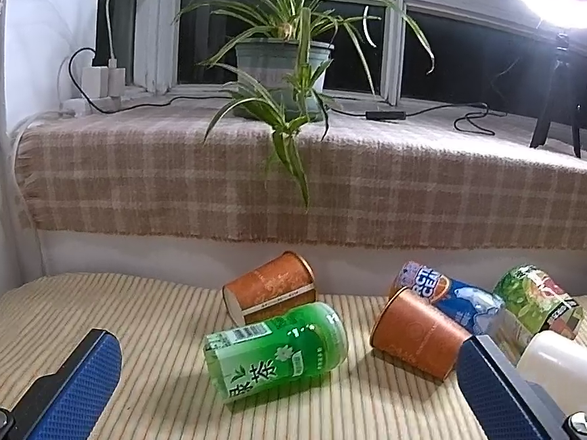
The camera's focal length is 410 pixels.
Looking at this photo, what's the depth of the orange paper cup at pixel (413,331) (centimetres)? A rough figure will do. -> around 35 centimetres
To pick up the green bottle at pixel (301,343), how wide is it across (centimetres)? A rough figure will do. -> around 6 centimetres
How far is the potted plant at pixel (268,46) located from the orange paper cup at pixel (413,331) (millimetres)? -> around 409 millimetres
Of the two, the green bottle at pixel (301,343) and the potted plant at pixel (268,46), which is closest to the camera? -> the green bottle
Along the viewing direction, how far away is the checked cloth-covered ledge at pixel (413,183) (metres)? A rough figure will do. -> around 0.47 metres
